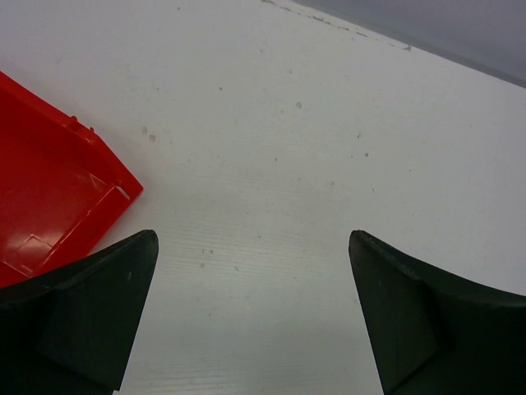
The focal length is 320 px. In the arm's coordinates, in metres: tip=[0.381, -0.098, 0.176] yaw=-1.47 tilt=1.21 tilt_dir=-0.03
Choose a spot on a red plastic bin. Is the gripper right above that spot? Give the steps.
Red plastic bin: at (66, 187)
Where the gripper would land: (197, 286)
Offset right in the image ≈ -0.123 m
Offset up in the image ≈ 0.082 m
Image right, in the arm's axes = (cos(yaw), sin(yaw)) = (cos(-1.47), sin(-1.47)) = (0.101, -0.995)
Image up, in the arm's axes = (-sin(yaw), cos(yaw)) = (0.995, 0.101)
Move = offset right × image right + offset up × image up = -0.123 × (0.101, -0.995) + 0.082 × (0.995, 0.101) = (0.069, 0.131) m
Target = tip + move = (0.381, -0.098) + (0.069, 0.131) = (0.450, 0.033) m
Length of the move = √(0.069² + 0.131²) = 0.148 m
Lined up (within 0.02 m)? 0.148 ≥ 0.02, so no
